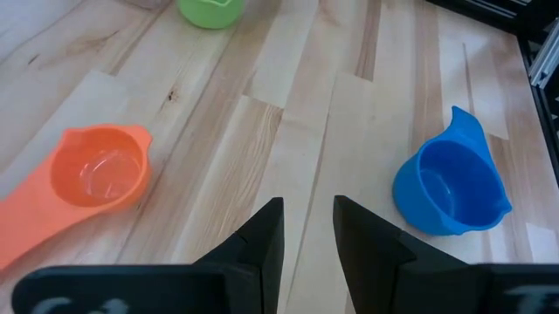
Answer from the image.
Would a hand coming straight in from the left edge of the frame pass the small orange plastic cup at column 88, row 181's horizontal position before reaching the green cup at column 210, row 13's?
Yes
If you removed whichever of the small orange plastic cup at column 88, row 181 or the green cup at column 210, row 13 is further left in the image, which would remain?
The green cup
